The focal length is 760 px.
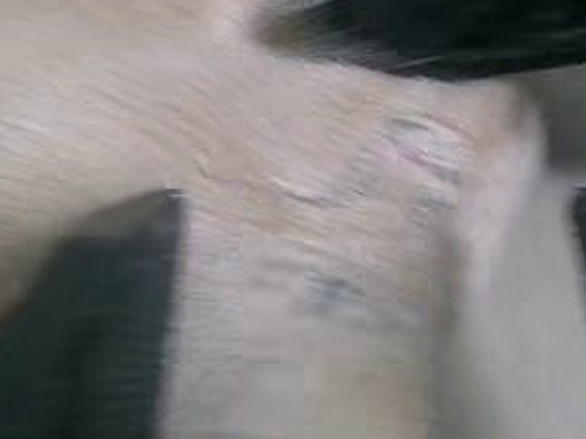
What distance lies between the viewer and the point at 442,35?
13.2 centimetres

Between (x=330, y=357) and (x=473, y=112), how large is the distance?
5.7 cm

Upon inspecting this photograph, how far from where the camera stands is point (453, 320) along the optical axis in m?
0.124

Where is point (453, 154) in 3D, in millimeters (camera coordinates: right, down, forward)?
(28, -11, 132)

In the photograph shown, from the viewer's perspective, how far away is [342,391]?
0.346ft

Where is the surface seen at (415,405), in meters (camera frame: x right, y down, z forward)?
(0.017, 0.027, 0.111)

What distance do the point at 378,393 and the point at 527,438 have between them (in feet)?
0.089

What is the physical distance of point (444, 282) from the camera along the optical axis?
0.122m

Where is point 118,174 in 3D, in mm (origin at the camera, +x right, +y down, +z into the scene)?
(-25, -7, 111)

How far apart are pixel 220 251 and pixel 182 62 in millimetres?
34

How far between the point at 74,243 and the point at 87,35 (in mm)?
52

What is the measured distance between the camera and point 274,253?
0.376ft

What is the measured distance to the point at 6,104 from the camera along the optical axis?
0.353 feet

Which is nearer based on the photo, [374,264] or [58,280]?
[58,280]

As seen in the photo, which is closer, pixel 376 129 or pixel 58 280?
pixel 58 280

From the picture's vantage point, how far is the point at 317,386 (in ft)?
0.344

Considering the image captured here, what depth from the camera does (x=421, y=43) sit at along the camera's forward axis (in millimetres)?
134

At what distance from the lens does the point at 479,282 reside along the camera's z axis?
0.133 meters

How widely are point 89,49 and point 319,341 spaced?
0.058 meters
